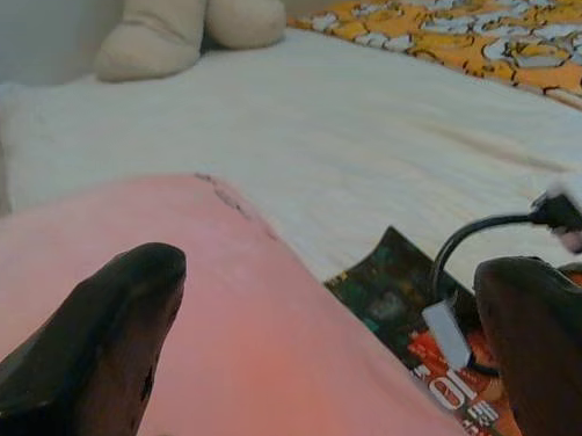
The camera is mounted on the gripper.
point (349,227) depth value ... 50.3 cm
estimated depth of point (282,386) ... 19.8 cm
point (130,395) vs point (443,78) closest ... point (130,395)
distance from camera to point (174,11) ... 103.1 cm
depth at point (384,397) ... 21.1 cm
